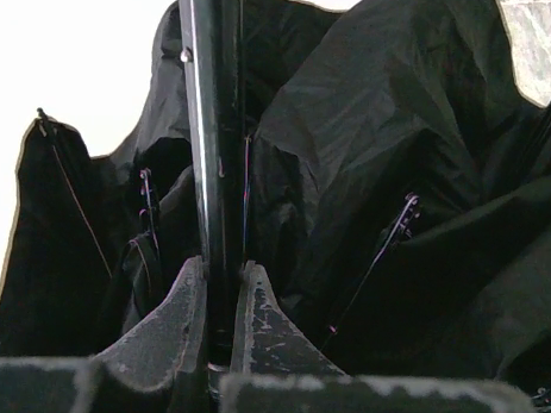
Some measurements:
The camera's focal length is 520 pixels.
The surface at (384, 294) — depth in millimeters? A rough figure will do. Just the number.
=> 229
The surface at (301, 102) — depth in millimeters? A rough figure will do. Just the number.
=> 249
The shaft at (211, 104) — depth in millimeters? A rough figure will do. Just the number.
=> 90
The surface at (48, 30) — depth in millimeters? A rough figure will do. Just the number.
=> 481
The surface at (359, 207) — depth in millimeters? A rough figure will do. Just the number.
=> 226
